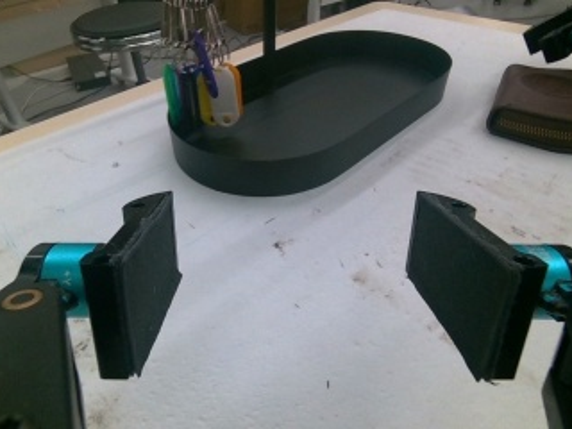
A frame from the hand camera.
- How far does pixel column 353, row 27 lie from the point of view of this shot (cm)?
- 55.6 centimetres
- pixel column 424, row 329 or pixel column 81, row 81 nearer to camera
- pixel column 424, row 329
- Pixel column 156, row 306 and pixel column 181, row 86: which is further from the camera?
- pixel column 181, row 86
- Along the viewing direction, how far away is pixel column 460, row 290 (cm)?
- 8.9 centimetres
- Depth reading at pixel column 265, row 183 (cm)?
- 26.0 centimetres
